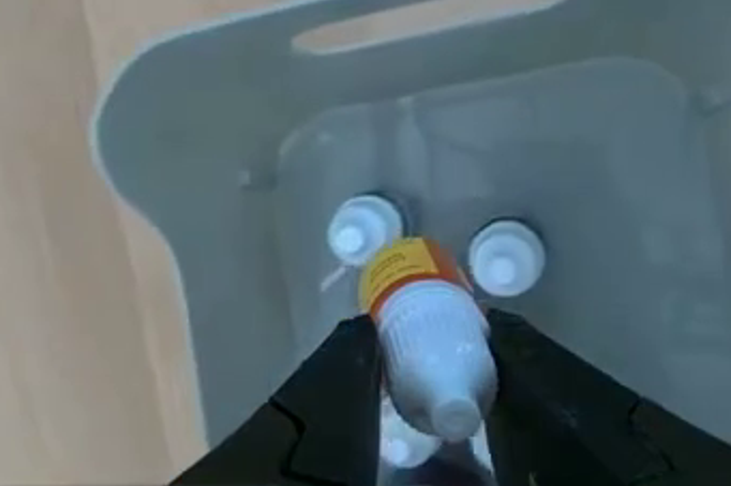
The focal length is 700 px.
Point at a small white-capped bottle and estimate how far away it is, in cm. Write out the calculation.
Location: (419, 302)
Edges: (385, 355), (485, 322)
Span in the image = √((485 - 385)² + (355 - 322)²) = 105 px
Real span ≈ 1.5 cm
Distance = focal length · real span / span in the image = 700 · 1.5 / 105 = 10.0 cm
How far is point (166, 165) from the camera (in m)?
0.160
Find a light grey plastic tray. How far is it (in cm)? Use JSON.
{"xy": [650, 116], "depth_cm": 18.1}
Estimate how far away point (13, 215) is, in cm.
23.7
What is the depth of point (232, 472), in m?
0.061
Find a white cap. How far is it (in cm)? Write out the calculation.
Location: (509, 247)
Edges: (468, 259), (543, 259)
Span in the image = 543 - 468 = 75 px
Real span ≈ 1.9 cm
Distance = focal length · real span / span in the image = 700 · 1.9 / 75 = 17.7 cm
